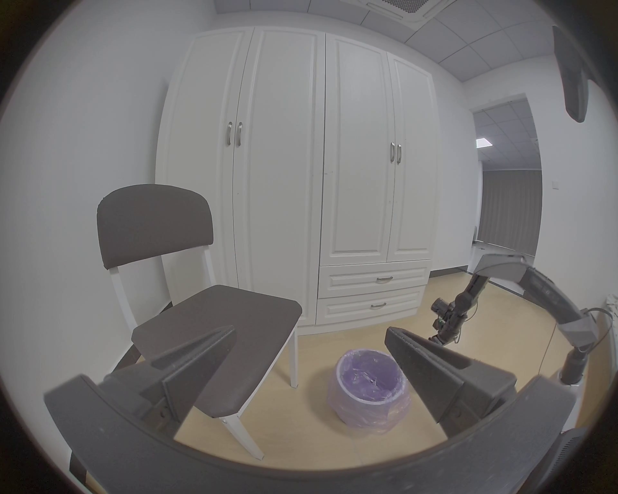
point (186, 316) depth - 38.0 cm.
point (346, 391) depth - 37.9 cm.
point (245, 195) depth - 68.0 cm.
point (426, 213) depth - 87.9 cm.
point (410, 301) depth - 102.1 cm.
point (437, 178) depth - 83.8 cm.
point (288, 226) depth estimate - 75.0 cm.
distance between point (410, 301) and point (186, 316) - 123.8 cm.
